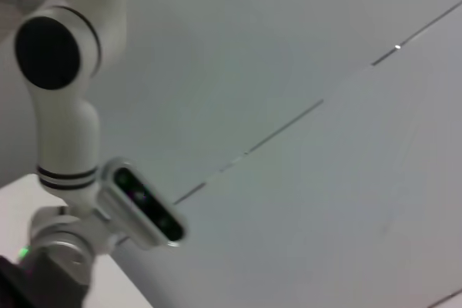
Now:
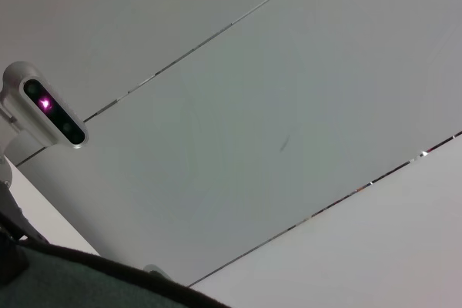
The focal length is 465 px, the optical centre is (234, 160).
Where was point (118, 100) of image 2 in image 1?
[206, 182]
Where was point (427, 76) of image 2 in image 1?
out of view
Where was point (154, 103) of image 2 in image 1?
[242, 184]
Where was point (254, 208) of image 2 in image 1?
[356, 300]
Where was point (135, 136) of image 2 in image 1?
[224, 219]
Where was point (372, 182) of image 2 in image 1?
out of view
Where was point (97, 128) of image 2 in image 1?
[186, 211]
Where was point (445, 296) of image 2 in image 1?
out of view
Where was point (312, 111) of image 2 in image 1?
[418, 188]
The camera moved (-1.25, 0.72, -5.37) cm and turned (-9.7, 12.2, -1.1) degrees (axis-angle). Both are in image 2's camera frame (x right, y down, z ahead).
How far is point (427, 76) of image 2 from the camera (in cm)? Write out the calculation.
Same point in image 1: out of view, so can't triangulate
Depth by eye: about 88.1 cm
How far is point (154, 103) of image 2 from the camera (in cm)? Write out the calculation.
Same point in image 1: (242, 184)
Lens distortion: small
With the camera's turn undone = (242, 184) rotated by (9.7, -12.2, 1.1) degrees = (142, 104)
Parallax in x = 142 - 154 = -12 px
Pixels from centre = 142 - 234 = -92 px
Depth = (focal length * move right - pixels from centre * move ahead) / parallax = (465 * (-1.25) - (-92) * (-5.37)) / (-12) = (-581.25 - 494.04) / (-12) = -1075.29 / (-12) = 89.6 cm
